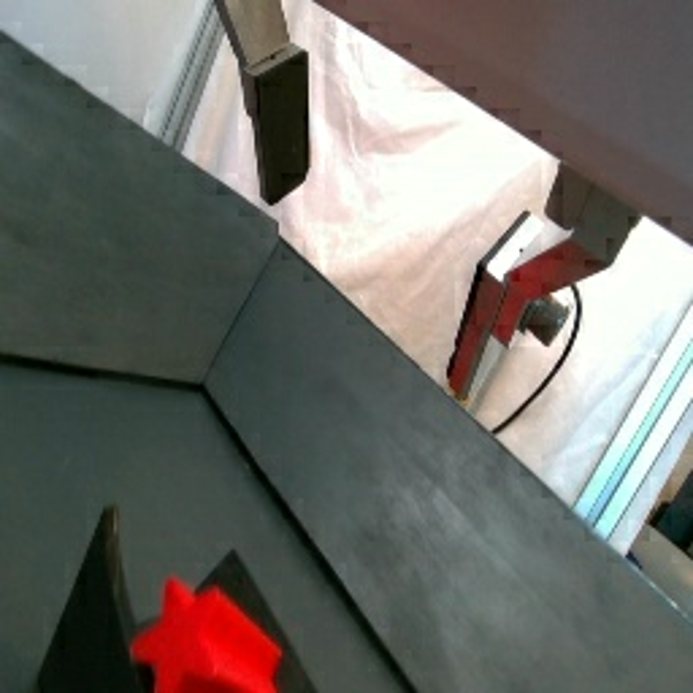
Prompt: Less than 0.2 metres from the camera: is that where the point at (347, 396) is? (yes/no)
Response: no

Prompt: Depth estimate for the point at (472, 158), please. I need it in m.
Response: I'd say 0.572 metres.

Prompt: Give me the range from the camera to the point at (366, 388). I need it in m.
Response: Looks like 0.481 metres.

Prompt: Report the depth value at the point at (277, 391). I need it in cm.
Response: It's about 48.0 centimetres away.

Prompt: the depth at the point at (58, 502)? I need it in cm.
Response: Close to 26.9 centimetres.

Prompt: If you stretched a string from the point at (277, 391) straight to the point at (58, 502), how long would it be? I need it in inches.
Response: Around 9.5 inches, point to point.

